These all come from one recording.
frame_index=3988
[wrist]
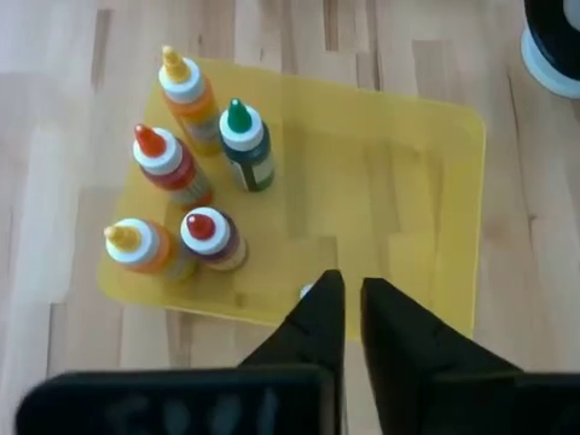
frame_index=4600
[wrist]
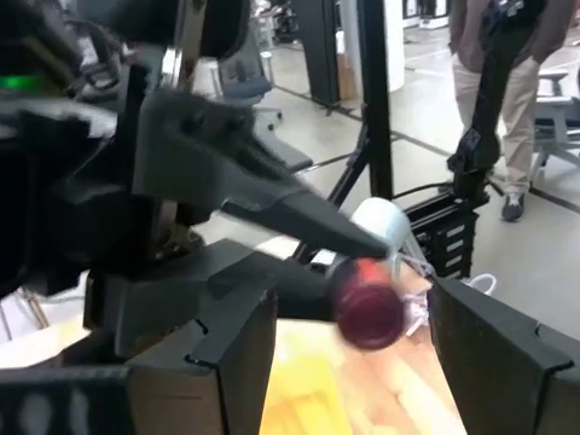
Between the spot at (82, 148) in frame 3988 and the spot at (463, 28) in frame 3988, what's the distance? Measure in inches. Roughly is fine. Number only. 15
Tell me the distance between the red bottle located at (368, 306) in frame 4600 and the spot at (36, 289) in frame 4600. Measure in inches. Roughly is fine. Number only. 4
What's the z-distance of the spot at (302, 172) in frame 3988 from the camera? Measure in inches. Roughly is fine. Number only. 14
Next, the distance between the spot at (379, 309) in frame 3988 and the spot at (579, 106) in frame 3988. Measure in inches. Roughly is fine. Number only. 16
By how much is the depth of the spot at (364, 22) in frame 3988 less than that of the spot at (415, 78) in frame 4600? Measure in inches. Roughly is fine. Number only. 175
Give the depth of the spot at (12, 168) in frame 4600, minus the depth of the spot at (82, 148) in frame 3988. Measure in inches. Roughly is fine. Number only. -10
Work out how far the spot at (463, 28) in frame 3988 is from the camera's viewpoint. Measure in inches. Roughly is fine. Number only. 15
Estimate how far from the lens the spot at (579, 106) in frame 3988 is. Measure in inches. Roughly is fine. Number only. 14
